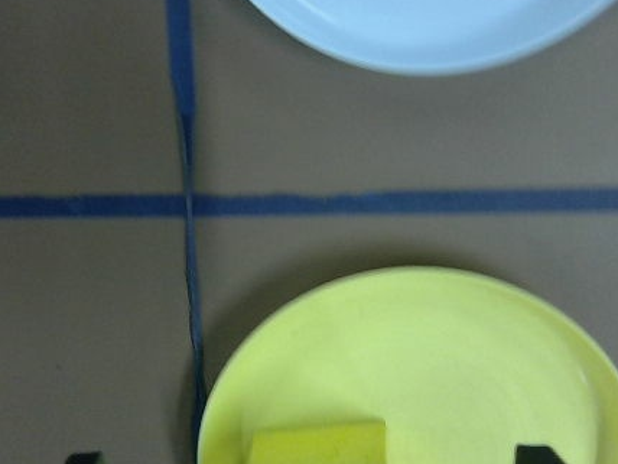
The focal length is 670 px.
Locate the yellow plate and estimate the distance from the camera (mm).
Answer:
(482, 351), 303 mm

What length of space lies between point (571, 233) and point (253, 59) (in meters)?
0.153

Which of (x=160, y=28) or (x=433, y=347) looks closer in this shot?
(x=160, y=28)

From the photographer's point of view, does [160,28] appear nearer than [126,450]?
Yes

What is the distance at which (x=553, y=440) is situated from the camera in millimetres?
312

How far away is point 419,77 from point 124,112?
125mm

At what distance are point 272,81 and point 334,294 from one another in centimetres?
9.6

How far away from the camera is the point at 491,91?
0.279 m

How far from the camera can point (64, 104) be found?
0.927 feet

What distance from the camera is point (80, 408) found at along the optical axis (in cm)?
31.8

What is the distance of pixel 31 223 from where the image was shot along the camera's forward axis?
296 millimetres

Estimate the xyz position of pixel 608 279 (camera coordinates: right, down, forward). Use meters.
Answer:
(0.128, 0.020, 0.297)

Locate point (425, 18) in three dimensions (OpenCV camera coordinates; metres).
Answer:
(0.046, -0.084, 0.265)

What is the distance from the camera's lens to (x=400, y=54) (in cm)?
26.6

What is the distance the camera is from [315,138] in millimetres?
285

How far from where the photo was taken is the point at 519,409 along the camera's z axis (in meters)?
0.310

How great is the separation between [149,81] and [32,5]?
0.191ft
